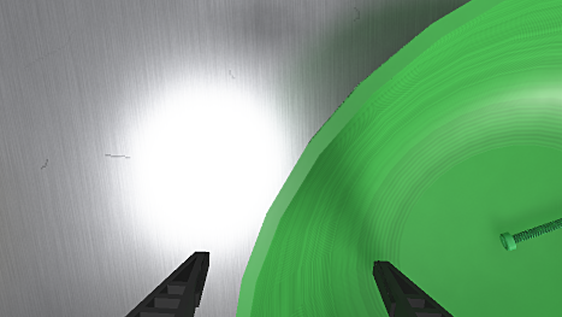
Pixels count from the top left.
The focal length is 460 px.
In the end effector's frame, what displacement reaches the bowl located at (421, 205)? Move the gripper 42 millimeters right, 20 millimeters up and 3 millimeters forward.
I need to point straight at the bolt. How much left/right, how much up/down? Roughly 75 millimeters right and 12 millimeters up.
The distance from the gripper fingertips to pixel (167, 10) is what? About 89 millimeters.
